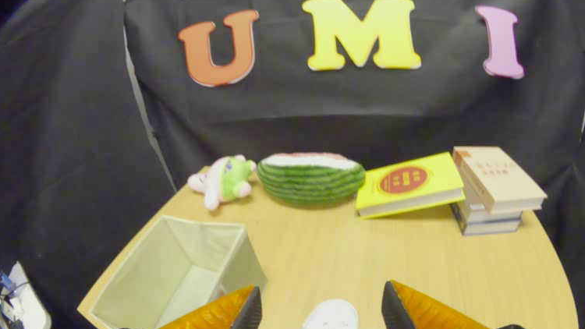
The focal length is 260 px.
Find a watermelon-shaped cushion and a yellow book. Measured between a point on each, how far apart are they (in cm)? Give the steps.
Watermelon-shaped cushion: at (312, 178), depth: about 63.6 cm
Yellow book: at (409, 185), depth: about 60.6 cm
Difference in the image plane: about 24.0 cm
Depth difference = 63.6 - 60.6 = 3.0 cm
Straight-line distance = sqrt(difference in the image plane^2 + depth difference^2) = sqrt(24.0^2 + 3.0^2) = 24.2 cm
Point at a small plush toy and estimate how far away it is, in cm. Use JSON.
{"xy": [223, 180], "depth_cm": 71.3}
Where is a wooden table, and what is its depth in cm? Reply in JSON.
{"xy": [481, 278], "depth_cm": 42.3}
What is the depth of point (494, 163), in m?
0.580
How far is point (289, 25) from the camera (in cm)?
65.9
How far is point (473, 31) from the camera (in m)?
0.534
